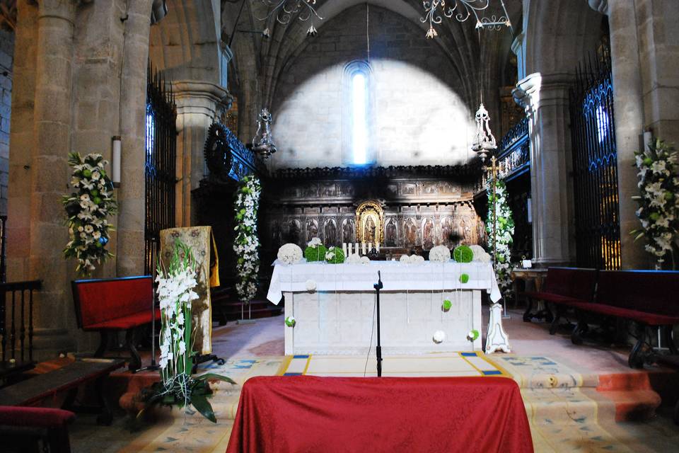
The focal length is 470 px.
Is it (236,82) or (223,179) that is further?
(236,82)

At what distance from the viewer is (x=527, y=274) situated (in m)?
9.31

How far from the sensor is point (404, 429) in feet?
6.43

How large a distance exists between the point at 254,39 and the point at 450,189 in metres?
8.22

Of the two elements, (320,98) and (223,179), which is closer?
(223,179)

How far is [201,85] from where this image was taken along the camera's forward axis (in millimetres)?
9797

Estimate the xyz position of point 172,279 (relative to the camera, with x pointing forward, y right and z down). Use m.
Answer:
(3.88, -1.37, 0.44)

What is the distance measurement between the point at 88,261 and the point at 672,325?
6.60 metres

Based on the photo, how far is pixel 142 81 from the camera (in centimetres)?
651

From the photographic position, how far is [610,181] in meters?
7.81

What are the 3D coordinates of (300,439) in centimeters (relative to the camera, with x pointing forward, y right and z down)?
(198, -16, 89)

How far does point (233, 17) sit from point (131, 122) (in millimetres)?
9207

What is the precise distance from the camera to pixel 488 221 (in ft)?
36.4

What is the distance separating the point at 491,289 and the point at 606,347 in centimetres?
169

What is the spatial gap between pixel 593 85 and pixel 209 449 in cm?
819

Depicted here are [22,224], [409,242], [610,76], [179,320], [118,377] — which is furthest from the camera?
[409,242]

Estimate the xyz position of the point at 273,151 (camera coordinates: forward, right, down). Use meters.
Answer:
(11.66, -1.63, -1.85)

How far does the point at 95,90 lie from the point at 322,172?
9460mm

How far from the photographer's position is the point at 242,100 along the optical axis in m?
16.2

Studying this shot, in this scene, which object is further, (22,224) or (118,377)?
(22,224)

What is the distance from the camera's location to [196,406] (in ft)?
12.5

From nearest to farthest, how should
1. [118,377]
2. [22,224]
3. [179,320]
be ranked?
[179,320] → [118,377] → [22,224]

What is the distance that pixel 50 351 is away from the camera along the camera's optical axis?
5469 millimetres
